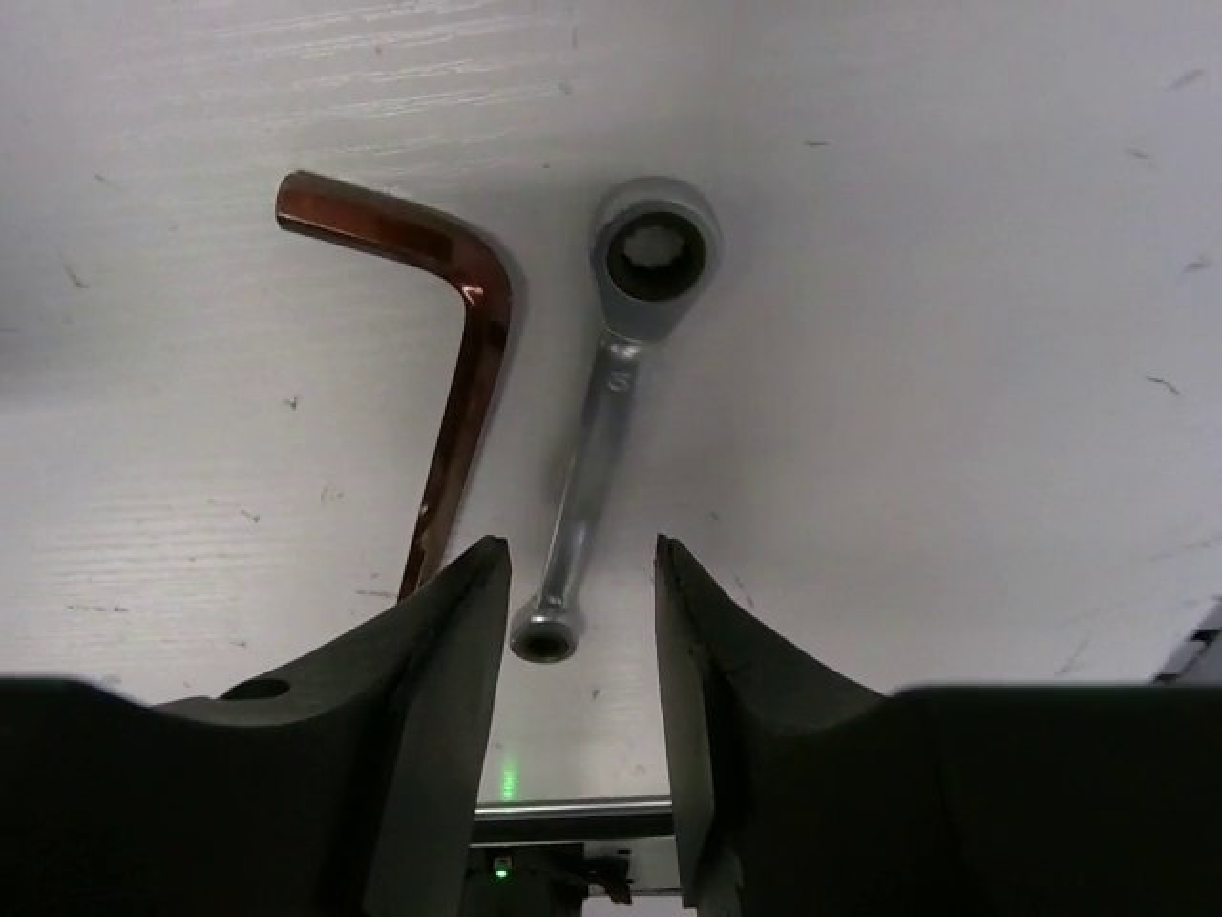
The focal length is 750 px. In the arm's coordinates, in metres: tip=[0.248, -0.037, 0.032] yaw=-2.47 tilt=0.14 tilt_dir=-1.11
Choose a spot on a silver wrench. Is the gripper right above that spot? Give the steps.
Silver wrench: pixel (608, 411)
Going straight down, the gripper lands at: (580, 467)
Gap right in the image ≈ 0.006 m
Gap up in the image ≈ 0.017 m
Image right, in the arm's axes = (cos(yaw), sin(yaw)) = (cos(-2.47), sin(-2.47)) = (-0.783, -0.622)
Image up, in the arm's axes = (-sin(yaw), cos(yaw)) = (0.622, -0.783)
Move = gap right × image right + gap up × image up = 0.006 × (-0.783, -0.622) + 0.017 × (0.622, -0.783) = (0.006, -0.017) m
Target = tip + move = (0.248, -0.037) + (0.006, -0.017) = (0.254, -0.054) m
Distance to move = √(0.006² + (-0.017)²) = 0.018 m
Lined up (within 0.02 m)? 0.018 < 0.02, so yes
